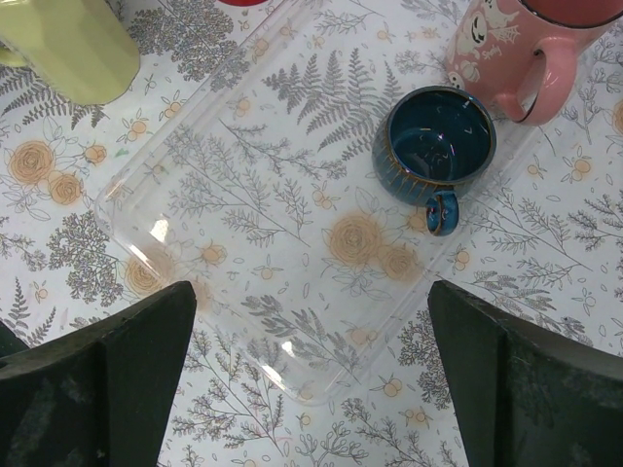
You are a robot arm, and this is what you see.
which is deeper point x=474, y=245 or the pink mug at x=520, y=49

point x=474, y=245

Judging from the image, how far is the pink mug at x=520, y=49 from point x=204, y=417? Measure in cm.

roughly 34.8 centimeters

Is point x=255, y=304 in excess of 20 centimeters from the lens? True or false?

true

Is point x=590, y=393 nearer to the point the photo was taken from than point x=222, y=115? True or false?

true

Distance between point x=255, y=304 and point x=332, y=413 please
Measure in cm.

roughly 10.4 centimeters

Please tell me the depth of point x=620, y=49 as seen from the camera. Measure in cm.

roughly 37.0 centimeters

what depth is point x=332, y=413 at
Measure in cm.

roughly 32.4 centimeters

